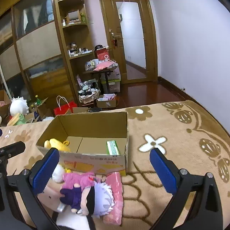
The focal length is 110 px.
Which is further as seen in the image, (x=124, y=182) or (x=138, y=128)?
(x=138, y=128)

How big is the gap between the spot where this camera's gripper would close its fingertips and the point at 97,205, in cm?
13.6

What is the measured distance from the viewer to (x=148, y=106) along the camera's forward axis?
502mm

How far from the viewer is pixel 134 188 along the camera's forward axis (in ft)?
0.737

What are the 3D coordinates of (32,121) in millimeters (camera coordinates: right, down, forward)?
(-798, 59, 844)

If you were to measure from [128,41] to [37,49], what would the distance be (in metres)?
1.480

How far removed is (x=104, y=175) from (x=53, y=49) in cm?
140.1

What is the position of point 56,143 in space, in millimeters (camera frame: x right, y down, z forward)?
(-157, 80, 260)

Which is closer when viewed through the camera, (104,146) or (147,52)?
(104,146)

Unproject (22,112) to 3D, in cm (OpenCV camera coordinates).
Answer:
(-93.9, -3.5, 82.7)

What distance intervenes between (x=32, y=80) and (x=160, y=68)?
2280mm

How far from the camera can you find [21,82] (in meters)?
1.184

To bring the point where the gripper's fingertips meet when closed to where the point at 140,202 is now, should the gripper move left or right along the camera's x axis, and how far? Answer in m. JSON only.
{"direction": "right", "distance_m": 0.077}

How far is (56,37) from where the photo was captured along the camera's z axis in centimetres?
91.4

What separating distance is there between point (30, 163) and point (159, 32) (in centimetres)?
237.3

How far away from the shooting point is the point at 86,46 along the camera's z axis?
4.170 ft

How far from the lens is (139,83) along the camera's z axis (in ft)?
6.818

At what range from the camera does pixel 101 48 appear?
1.467 metres

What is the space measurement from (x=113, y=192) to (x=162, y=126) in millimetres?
290

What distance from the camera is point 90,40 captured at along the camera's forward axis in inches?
48.37

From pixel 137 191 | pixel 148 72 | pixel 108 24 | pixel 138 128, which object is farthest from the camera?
pixel 148 72

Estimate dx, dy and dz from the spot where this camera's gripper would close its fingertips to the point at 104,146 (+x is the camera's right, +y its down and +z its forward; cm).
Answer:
(-2.3, 6.5, 22.3)

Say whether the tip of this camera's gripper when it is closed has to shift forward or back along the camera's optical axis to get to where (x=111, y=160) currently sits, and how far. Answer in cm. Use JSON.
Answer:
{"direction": "forward", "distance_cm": 8.6}

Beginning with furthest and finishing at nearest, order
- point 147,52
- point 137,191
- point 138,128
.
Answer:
1. point 147,52
2. point 138,128
3. point 137,191

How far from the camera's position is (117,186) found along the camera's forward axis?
212 mm

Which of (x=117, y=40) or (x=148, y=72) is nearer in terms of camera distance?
(x=117, y=40)

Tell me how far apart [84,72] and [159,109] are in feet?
3.286
